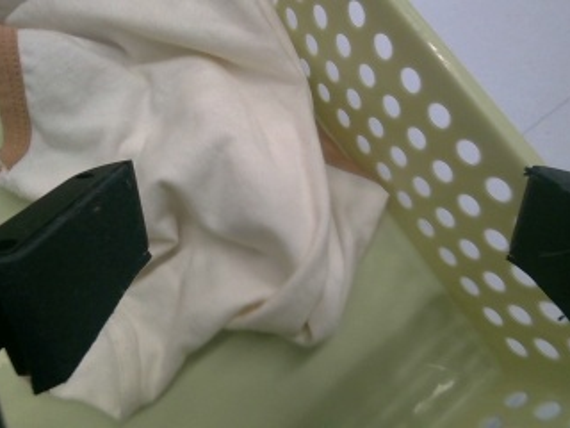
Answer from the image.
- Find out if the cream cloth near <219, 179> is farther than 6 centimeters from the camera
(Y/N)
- Y
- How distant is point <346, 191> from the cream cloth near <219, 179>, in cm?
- 5.5 centimeters
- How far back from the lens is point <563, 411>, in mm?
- 129 millimeters
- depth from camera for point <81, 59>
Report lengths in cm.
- 16.0 centimeters
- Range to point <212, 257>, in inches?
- 6.0 inches
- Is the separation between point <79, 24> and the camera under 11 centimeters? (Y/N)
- N
